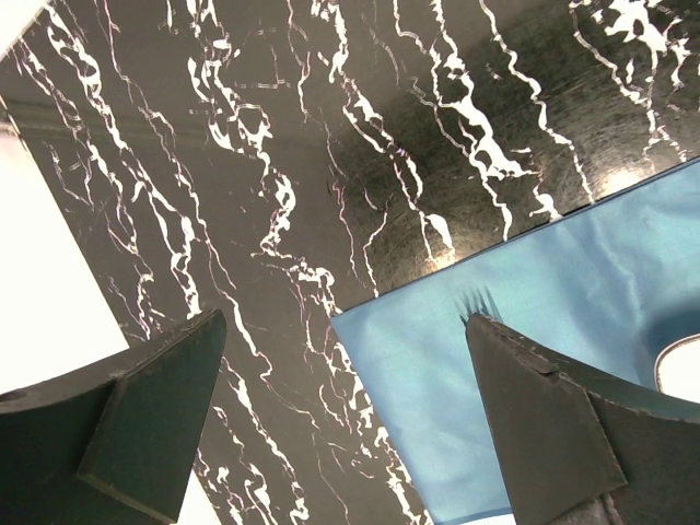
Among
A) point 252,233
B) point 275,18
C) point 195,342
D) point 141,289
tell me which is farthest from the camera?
point 141,289

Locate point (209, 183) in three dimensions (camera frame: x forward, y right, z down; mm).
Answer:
(364, -121, -71)

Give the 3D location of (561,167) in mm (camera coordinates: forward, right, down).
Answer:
(266, 132, -62)

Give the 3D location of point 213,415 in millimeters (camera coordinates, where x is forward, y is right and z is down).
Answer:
(420, -136, 147)

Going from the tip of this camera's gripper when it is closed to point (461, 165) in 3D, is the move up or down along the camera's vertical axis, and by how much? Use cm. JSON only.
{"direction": "up", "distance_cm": 8.7}

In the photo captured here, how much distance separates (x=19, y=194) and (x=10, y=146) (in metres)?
0.050

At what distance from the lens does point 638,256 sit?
0.848 feet

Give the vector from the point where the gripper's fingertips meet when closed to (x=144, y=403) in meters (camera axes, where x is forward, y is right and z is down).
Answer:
(-0.057, -0.043, 0.010)

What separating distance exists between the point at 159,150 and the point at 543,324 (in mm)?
344

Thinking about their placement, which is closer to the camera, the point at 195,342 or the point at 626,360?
the point at 195,342

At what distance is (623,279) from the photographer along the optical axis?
26.4 cm

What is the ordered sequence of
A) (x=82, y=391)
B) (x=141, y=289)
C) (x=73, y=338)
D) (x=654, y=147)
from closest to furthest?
(x=82, y=391)
(x=654, y=147)
(x=141, y=289)
(x=73, y=338)

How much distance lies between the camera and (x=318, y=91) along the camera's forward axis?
31.2 centimetres

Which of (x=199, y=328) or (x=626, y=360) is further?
(x=626, y=360)

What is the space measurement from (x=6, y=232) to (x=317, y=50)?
37.8 cm

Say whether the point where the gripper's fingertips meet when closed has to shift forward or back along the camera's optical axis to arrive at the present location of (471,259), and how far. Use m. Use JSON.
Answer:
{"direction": "forward", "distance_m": 0.147}

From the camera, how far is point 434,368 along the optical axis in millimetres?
324

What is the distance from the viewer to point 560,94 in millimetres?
258

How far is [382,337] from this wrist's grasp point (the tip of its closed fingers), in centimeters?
19.0

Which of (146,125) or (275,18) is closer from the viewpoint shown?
(275,18)

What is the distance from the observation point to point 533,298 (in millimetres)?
287

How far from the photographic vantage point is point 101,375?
8.7 cm

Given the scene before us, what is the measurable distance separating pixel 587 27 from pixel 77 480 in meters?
0.309

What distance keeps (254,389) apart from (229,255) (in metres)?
0.127

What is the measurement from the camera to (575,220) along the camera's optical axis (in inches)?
10.49

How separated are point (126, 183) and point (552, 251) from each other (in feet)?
1.211

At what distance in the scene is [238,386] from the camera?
0.400 meters
